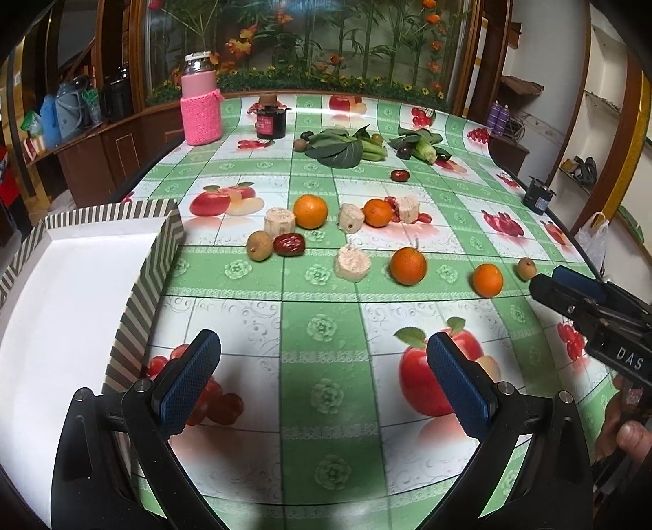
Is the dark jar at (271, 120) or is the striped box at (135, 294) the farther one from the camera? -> dark jar
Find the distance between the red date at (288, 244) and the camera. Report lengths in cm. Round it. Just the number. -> 21
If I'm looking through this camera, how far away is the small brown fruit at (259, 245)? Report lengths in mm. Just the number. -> 200
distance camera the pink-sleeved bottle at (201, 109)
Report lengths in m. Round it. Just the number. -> 0.35
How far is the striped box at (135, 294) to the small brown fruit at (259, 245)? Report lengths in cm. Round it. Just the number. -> 11
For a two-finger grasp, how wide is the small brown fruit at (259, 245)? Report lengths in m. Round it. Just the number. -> 0.02
